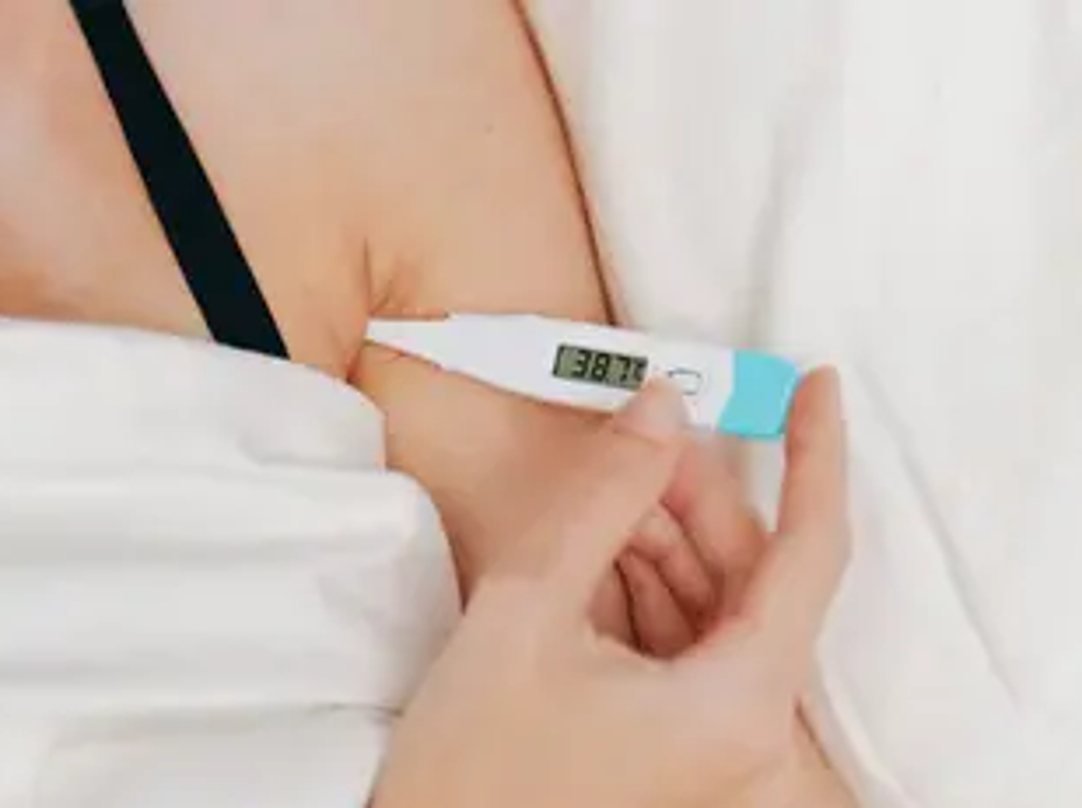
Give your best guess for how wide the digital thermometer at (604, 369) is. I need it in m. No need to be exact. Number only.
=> 0.02
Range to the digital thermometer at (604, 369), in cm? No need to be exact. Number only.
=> 76
